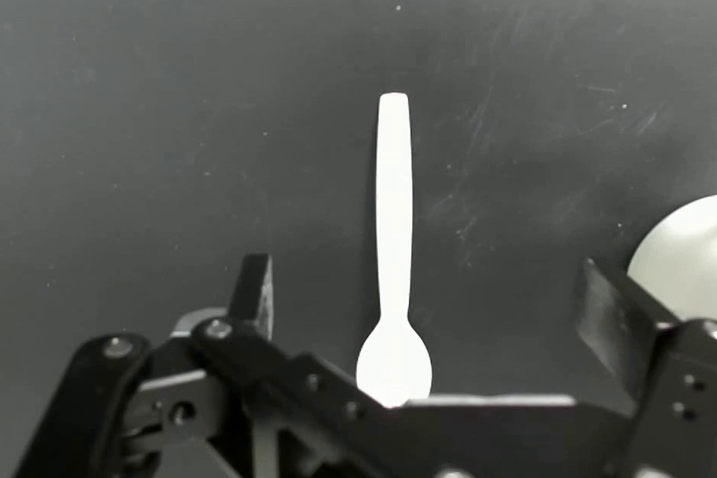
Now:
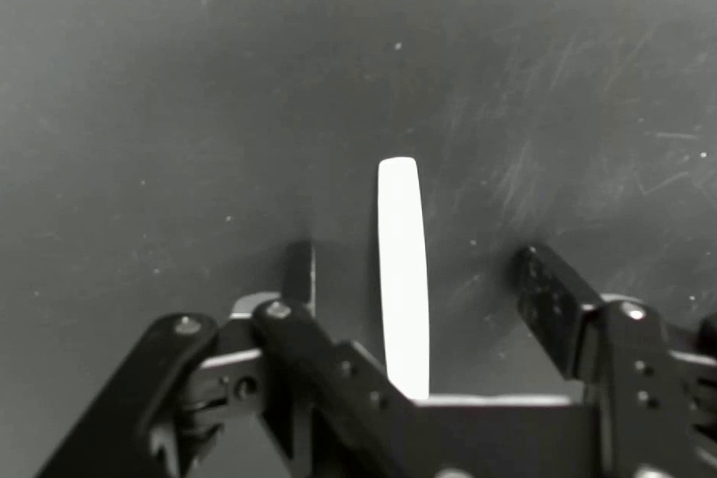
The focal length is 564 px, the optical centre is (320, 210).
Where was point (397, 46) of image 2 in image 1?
[398, 8]
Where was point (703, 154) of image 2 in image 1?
[624, 105]
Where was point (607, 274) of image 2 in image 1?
[553, 201]
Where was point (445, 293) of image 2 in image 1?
[426, 207]
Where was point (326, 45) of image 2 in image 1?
[346, 4]
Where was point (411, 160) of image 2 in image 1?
[404, 95]
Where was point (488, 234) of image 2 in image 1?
[460, 160]
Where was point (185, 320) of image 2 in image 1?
on the gripper
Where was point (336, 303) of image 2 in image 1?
[341, 210]
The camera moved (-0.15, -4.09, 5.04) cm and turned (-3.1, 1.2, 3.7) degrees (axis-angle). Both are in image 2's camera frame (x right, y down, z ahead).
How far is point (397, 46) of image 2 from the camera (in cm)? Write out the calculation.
In image 1: (398, 8)
Lens distortion: small
With the camera's turn undone = (398, 8) rotated by (3.1, -1.2, -3.7) degrees = (373, -31)
Disparity in y = -31 − 46 = -77 px
Pixels from centre = -31 − 210 = -241 px
Depth = (focal length × move down − pixels from centre × move ahead) / disparity = (564 × (-4.09) − (-241) × 5.04) / (-77) = (-2306.76 − (-1214.64)) / (-77) = -1092.12 / (-77) = 14.2 cm
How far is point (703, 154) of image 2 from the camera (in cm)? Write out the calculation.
In image 1: (624, 105)
Lens distortion: small
With the camera's turn undone = (624, 105) rotated by (3.1, -1.2, -3.7) degrees = (604, 55)
Disparity in x = 604 − 703 = -99 px
Pixels from centre = 604 − 320 = 284 px
Depth = (focal length × move right − pixels from centre × move ahead) / disparity = (564 × (-0.15) − 284 × 5.04) / (-99) = (-84.6 − 1431.36) / (-99) = -1515.96 / (-99) = 15.3 cm
